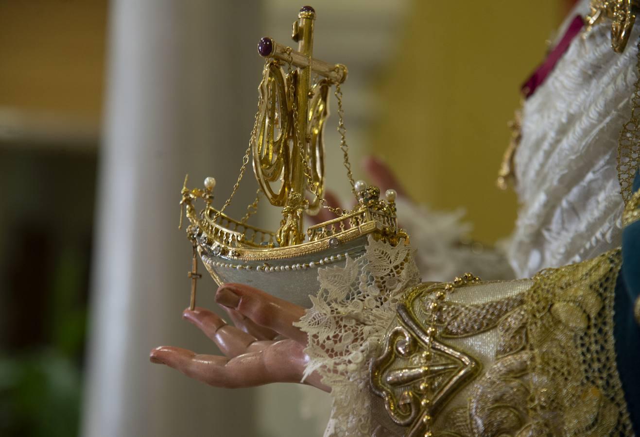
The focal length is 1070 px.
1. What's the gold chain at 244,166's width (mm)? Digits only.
3
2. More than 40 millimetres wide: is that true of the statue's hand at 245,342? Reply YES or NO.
YES
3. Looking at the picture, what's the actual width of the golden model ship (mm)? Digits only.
164
